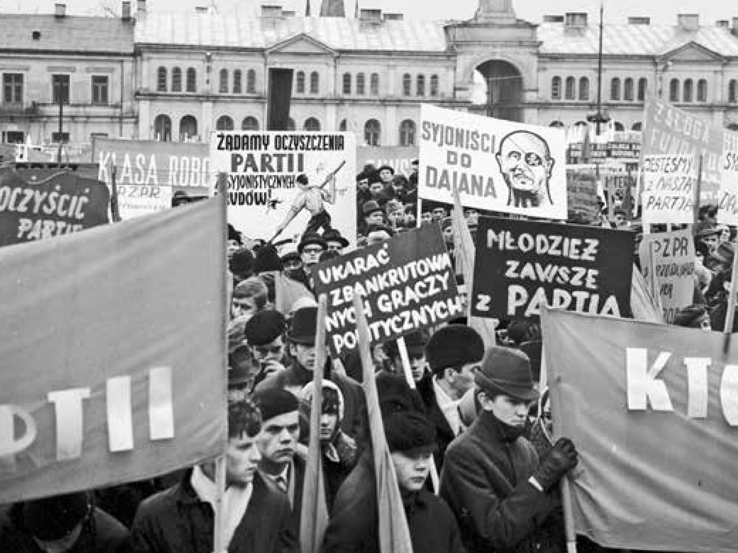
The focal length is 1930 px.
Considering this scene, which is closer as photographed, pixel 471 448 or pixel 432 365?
pixel 471 448

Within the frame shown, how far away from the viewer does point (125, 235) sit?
17.7ft

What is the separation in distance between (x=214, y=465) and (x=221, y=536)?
28cm

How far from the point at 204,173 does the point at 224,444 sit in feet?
52.0

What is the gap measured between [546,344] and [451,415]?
92cm

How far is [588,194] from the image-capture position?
20.4 m

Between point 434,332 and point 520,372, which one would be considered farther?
point 434,332

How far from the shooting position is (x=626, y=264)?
7.28 meters

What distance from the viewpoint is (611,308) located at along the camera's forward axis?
724cm

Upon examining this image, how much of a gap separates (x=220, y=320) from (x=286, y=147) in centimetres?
852

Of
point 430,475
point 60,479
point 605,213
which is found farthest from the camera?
point 605,213

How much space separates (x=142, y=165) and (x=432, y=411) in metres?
13.7

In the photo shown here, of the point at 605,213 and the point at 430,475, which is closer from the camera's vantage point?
the point at 430,475

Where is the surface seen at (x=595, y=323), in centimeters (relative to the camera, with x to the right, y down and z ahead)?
(72, 15, 615)

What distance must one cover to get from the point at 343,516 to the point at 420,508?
0.76ft

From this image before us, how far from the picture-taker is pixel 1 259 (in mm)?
5339

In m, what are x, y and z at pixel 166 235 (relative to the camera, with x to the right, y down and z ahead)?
(-0.57, -0.12, 5.43)

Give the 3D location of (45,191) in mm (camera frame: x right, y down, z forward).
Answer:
(-1630, -430, 9709)

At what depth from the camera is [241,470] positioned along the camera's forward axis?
5441 mm

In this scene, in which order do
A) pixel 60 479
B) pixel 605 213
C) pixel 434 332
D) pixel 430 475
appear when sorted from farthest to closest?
1. pixel 605 213
2. pixel 434 332
3. pixel 430 475
4. pixel 60 479

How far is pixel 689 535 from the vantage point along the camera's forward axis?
6095 mm

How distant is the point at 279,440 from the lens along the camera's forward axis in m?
5.68

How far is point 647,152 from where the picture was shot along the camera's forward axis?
16846 mm
